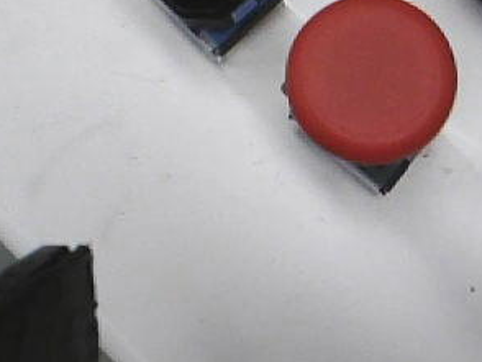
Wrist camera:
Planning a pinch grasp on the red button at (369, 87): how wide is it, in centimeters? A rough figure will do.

I'd say 4 centimeters.

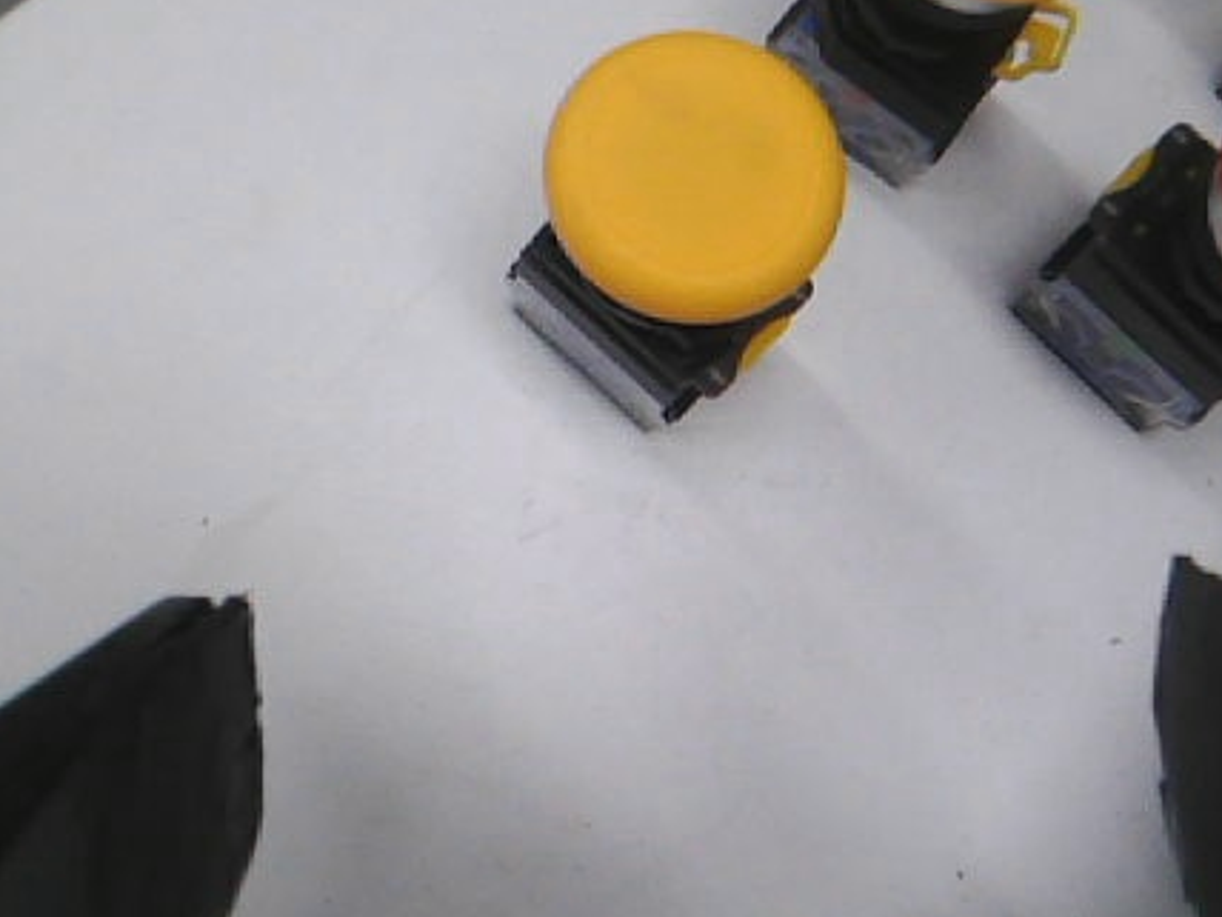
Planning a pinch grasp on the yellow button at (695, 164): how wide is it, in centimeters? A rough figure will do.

I'd say 4 centimeters.

